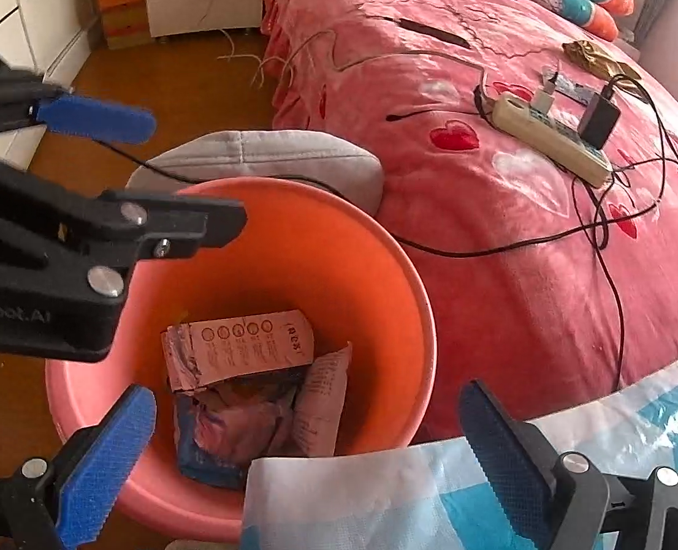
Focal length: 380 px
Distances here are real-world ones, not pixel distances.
Distance of the spot at pixel [167, 375] relative to the spot at pixel [363, 38]? 552 mm
Can you measure the spot at pixel [409, 233] to the spot at pixel [374, 57]? 304 mm
farther from camera: the spot at pixel [240, 249] or the spot at pixel [409, 233]? The spot at pixel [409, 233]
depth of the spot at pixel [357, 281] 265 mm
If you measured from the camera, would the spot at pixel [167, 375] or the spot at pixel [374, 57] be closer? The spot at pixel [167, 375]
